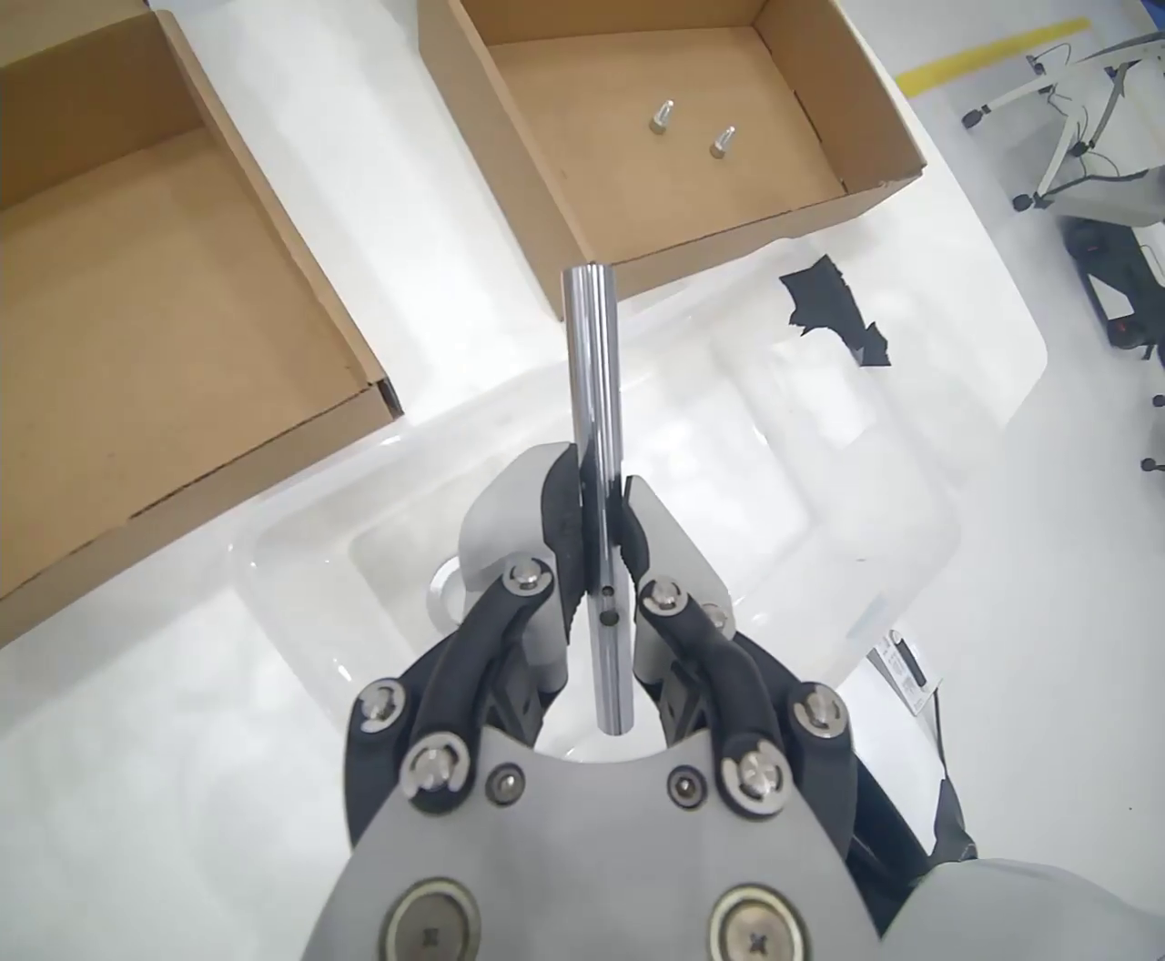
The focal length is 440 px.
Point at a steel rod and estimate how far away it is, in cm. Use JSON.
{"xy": [591, 364], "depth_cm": 11.9}
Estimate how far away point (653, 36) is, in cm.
34.0
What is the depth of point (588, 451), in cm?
12.6
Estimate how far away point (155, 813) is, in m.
0.193
